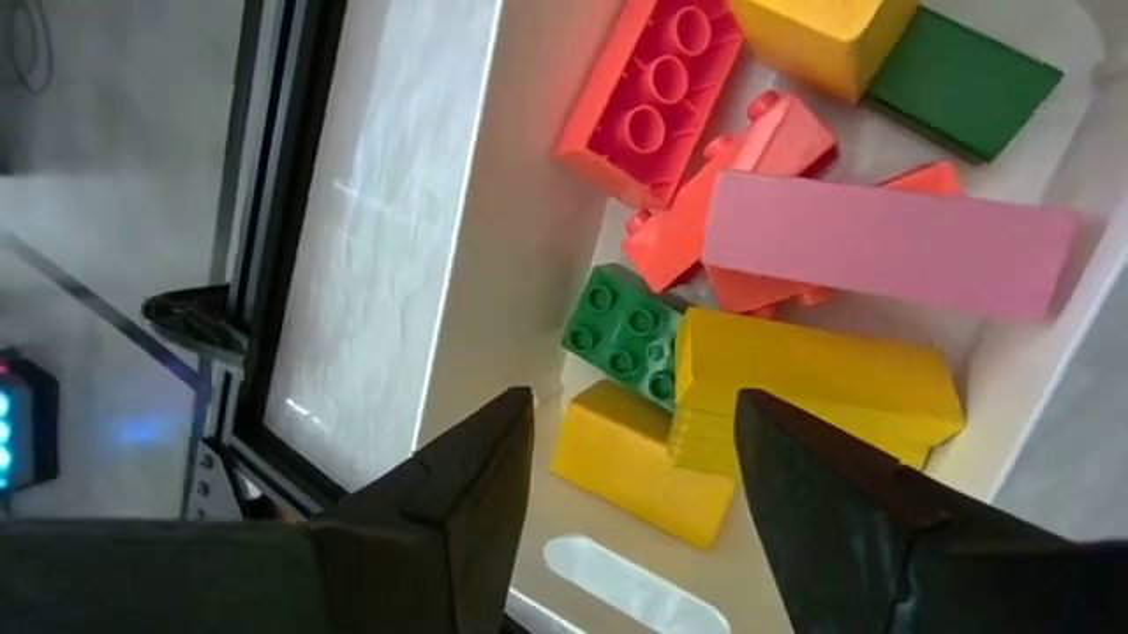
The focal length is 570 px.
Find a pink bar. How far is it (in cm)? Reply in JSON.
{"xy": [964, 254], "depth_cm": 12.6}
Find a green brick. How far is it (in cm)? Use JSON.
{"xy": [957, 87], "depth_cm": 14.9}
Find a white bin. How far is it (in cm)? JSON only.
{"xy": [531, 226], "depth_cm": 17.2}
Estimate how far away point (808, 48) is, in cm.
12.4
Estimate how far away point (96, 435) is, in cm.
214.1
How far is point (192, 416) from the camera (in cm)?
183.1
